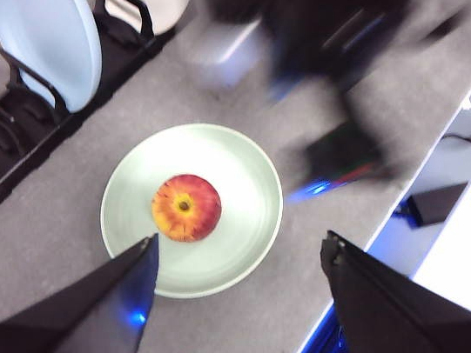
The planar move that aligns the end effector with the plate at [198, 269] is 4.5 cm to the left and 17.8 cm down.
Centering the tool tip on the apple at [185, 203] calls for a sideways translation of 5.4 cm to the left.
In the gripper's forward direction, the gap from the tips to the plate at [198, 269] measures 24.0 cm.
Counting only the direction the gripper points, the apple at [185, 203] is ahead of the jaw tips by 23.2 cm.
